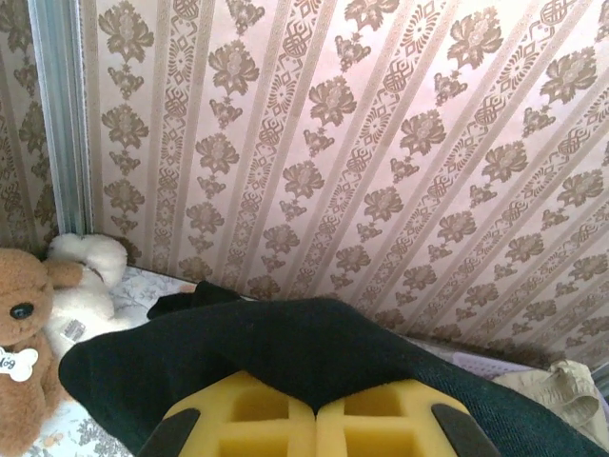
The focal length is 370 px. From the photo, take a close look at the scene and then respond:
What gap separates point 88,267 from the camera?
0.593m

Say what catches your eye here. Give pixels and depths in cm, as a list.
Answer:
- black cloth [285,352]: 8.1 cm
- pale beige garment [561,386]: 71.1 cm

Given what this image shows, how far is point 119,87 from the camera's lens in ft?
1.708

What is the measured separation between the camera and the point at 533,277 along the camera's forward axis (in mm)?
707

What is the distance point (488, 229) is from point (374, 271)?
0.217 metres

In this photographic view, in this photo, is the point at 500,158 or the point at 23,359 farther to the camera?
the point at 500,158

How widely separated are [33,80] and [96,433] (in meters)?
0.477

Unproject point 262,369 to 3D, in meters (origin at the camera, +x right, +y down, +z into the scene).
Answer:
(-0.009, 0.029, 0.076)

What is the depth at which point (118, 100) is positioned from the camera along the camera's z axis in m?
0.534

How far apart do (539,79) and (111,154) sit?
2.081 feet

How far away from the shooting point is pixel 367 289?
752 millimetres

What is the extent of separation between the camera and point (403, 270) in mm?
714

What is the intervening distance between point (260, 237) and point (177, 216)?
0.152 meters

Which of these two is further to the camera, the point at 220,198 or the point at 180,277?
the point at 180,277

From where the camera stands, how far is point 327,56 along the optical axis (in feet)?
1.584

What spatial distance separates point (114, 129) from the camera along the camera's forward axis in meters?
0.562

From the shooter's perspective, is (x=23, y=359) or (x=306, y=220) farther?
(x=306, y=220)

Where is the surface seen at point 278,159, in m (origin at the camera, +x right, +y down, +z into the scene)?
(-0.046, -0.109, 0.581)
